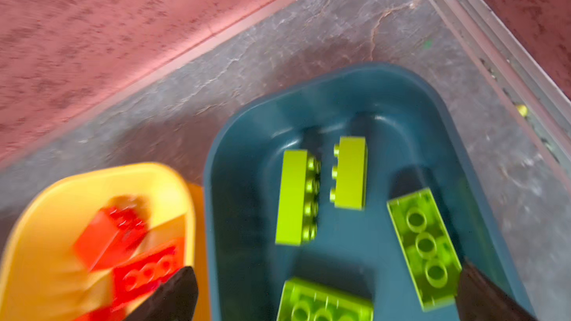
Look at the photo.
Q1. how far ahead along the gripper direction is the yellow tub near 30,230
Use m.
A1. 0.097 m.

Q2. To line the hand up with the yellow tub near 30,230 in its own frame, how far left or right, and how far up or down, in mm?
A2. Left 231 mm and down 74 mm.

